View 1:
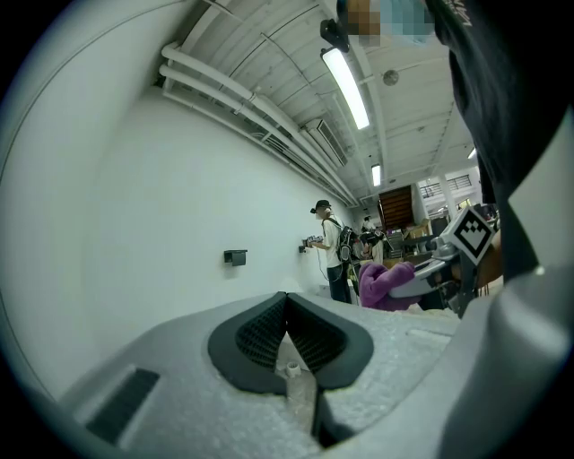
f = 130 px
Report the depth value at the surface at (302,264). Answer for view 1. Roughly 1.97 m
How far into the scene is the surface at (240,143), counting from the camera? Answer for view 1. Roughly 1.49 m
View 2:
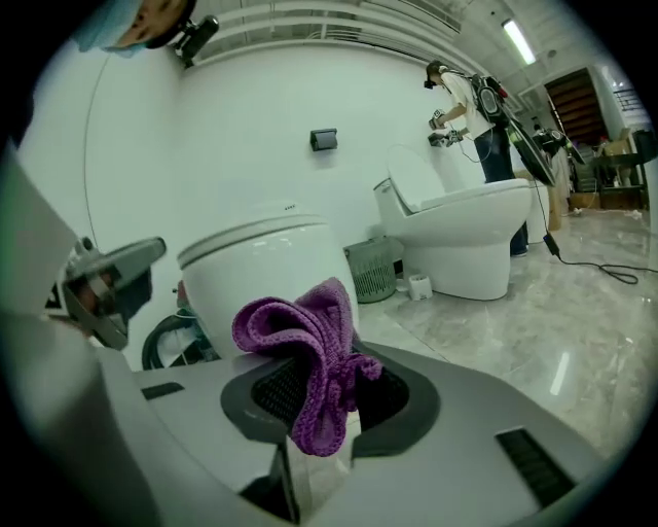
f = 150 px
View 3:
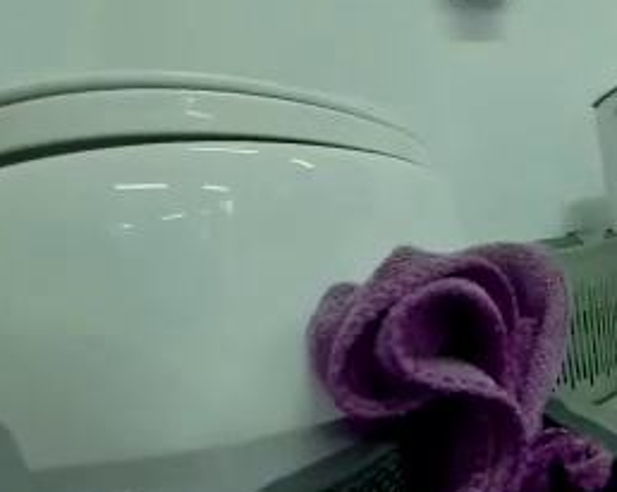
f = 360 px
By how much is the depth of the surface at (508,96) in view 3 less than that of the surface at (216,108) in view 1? 0.47 m
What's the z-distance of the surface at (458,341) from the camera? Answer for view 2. Roughly 0.35 m
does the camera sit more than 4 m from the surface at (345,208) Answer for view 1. Yes
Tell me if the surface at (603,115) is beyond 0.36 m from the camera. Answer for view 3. Yes
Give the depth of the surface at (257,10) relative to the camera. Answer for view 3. Roughly 0.95 m
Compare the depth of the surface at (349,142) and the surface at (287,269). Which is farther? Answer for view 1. The surface at (349,142)
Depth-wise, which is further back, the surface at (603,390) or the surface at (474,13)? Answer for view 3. The surface at (474,13)
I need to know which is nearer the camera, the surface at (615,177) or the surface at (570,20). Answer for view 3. The surface at (615,177)
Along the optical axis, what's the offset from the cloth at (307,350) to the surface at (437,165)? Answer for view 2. Roughly 1.07 m
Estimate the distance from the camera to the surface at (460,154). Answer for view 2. Roughly 1.20 m
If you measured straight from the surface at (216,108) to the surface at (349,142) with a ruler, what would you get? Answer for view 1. Roughly 2.32 m
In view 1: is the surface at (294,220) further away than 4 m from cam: No
